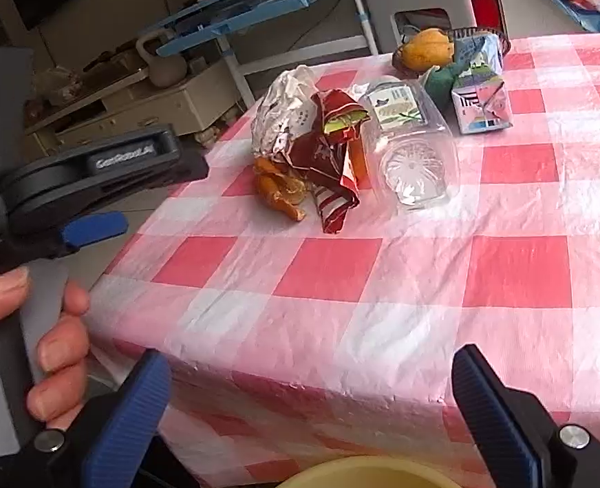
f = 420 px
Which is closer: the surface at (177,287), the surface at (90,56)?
The surface at (177,287)
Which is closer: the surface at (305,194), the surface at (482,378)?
The surface at (482,378)
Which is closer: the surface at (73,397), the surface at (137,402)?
The surface at (137,402)
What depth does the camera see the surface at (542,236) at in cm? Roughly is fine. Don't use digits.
Twenty-one centimetres
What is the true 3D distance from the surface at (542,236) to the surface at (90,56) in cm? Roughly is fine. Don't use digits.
Two hundred fifty-six centimetres
